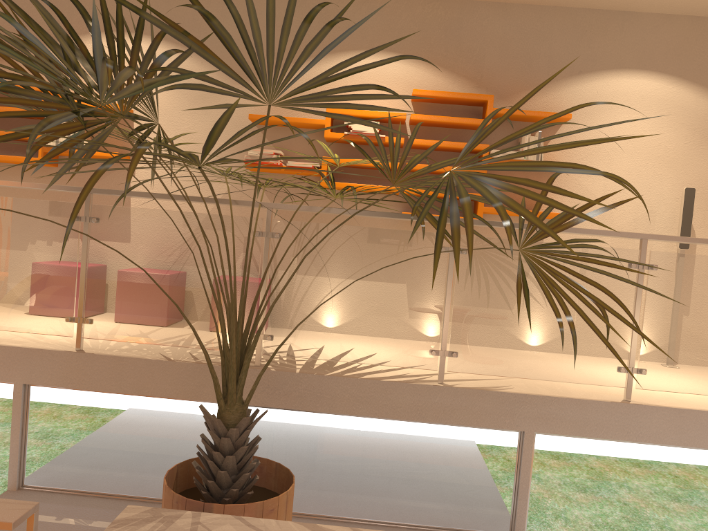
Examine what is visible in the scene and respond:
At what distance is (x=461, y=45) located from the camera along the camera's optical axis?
4.62 meters

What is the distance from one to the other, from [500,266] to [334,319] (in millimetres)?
927

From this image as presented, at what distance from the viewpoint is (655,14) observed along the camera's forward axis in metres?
4.56

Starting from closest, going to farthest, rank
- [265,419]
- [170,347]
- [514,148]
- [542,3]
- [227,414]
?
[514,148]
[227,414]
[265,419]
[170,347]
[542,3]

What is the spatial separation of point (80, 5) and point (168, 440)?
7.34 ft

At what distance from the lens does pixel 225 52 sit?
4697mm

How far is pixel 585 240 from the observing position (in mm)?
2732

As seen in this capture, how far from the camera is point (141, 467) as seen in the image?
11.1 feet

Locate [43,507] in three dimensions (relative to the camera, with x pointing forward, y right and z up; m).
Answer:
(3.22, -1.63, -1.27)

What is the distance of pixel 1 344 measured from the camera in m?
3.37

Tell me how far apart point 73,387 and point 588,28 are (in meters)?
4.27

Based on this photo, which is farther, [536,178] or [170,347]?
[536,178]

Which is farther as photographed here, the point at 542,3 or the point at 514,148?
the point at 542,3

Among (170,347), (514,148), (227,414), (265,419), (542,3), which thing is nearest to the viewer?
(514,148)

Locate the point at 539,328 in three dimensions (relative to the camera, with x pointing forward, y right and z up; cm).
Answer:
(327, 99, -33)

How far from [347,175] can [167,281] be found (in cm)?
184

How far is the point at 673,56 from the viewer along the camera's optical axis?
15.0 feet

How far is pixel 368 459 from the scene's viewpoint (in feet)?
10.9

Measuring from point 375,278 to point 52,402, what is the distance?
6.28ft

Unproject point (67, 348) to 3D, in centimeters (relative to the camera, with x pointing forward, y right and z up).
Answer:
(341, -159, -46)

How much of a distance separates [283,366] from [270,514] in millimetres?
994

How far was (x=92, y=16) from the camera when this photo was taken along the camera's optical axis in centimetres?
165

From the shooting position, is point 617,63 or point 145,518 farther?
point 617,63
